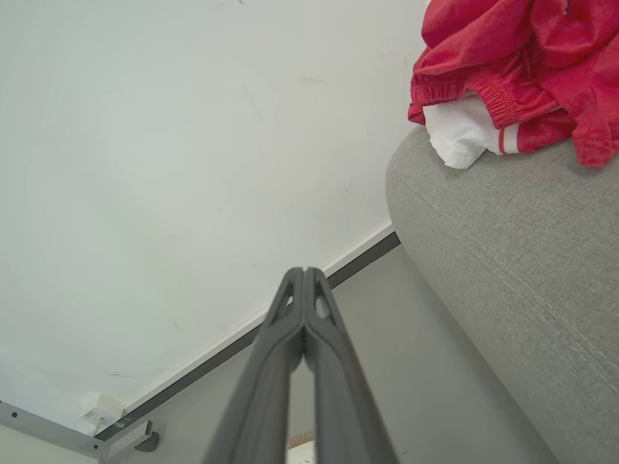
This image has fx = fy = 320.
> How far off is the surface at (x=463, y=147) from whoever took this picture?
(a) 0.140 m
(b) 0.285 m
b
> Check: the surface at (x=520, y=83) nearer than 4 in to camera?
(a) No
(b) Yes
a
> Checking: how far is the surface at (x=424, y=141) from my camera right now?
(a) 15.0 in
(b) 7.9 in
a
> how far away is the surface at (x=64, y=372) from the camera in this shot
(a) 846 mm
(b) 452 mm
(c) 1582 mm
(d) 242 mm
a
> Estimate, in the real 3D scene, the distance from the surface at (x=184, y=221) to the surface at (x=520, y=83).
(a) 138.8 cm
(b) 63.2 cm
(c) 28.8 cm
b
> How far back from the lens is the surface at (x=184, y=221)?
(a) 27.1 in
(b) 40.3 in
a
